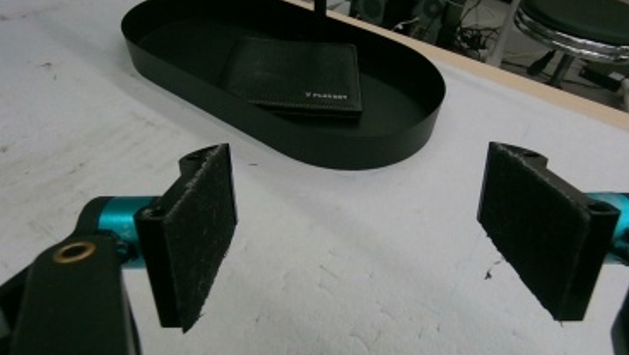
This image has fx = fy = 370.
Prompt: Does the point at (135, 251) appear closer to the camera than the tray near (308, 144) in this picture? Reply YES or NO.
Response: YES

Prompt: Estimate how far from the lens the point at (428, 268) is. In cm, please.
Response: Close to 20.0 cm.

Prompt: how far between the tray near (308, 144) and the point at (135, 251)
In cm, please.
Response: Approximately 17.0 cm.

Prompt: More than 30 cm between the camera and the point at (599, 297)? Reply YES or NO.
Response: NO

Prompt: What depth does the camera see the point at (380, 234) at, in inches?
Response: Looks like 8.5 in.

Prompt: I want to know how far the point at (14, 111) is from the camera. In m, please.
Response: 0.280 m.

